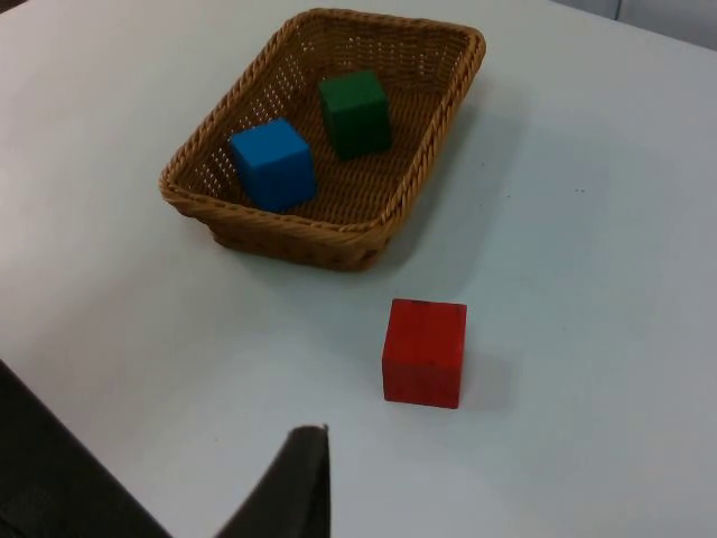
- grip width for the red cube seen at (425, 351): 4.9cm
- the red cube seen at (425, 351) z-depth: 42.1cm
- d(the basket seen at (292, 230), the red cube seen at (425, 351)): 13.0cm
